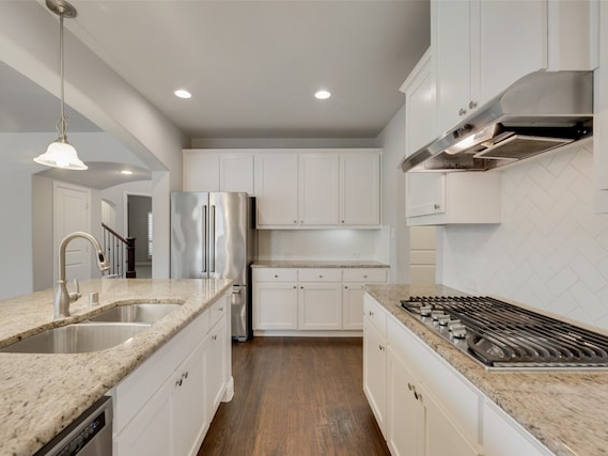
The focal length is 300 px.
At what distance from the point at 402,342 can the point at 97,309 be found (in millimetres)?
1539

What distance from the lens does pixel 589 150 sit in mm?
1222

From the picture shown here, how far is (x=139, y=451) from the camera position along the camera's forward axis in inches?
39.1

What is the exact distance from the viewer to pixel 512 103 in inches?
40.6

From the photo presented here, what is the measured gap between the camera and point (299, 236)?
419 centimetres

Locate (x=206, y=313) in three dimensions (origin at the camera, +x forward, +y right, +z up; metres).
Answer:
(1.77, -0.58, -0.51)

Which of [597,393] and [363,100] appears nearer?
[597,393]

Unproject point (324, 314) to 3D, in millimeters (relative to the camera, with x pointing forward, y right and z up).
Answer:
(3623, 236, -1033)

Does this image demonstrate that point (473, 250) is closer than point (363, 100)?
Yes

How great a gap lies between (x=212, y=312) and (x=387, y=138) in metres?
2.89

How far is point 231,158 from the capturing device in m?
3.85

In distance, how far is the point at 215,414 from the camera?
2096 mm

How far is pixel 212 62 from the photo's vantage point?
7.57ft

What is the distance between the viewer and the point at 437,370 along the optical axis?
42.8 inches

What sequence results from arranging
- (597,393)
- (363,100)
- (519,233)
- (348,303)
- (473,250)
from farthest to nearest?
(348,303)
(363,100)
(473,250)
(519,233)
(597,393)

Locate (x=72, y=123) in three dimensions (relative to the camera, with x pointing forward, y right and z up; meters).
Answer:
(3.37, -2.66, 1.20)

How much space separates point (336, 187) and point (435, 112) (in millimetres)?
2227

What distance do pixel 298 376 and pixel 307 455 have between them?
0.94m

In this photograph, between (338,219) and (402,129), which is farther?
(338,219)

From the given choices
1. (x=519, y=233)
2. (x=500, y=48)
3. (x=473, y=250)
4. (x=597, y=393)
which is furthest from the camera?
(x=473, y=250)

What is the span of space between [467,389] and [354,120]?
3.15m

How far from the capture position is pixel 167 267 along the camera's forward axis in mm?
3476

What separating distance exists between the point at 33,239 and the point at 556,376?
4.93 m
